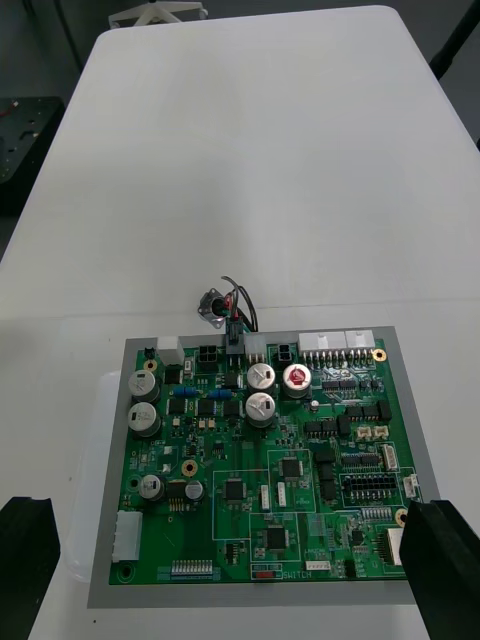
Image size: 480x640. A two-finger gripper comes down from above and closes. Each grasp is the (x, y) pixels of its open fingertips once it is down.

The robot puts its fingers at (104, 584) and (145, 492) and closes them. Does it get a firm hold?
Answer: No

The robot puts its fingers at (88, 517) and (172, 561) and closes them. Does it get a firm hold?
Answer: Yes

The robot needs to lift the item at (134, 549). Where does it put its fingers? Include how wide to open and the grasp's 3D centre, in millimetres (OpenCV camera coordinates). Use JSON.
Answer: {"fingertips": [[96, 535], [160, 538]], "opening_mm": 37, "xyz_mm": [-59, 121, 218]}

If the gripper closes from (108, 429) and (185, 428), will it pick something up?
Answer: Yes

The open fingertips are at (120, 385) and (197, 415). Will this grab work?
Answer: No

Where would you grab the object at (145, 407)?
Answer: [[104, 448], [190, 405]]

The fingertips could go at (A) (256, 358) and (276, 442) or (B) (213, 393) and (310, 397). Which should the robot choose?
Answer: A

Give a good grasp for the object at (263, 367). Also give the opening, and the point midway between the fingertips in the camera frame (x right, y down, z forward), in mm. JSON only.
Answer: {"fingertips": [[235, 365], [282, 440]], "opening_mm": 59, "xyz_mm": [15, 51, 252]}

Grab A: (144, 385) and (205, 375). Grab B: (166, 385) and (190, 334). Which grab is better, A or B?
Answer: B

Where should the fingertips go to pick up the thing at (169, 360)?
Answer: [[167, 380], [188, 337]]

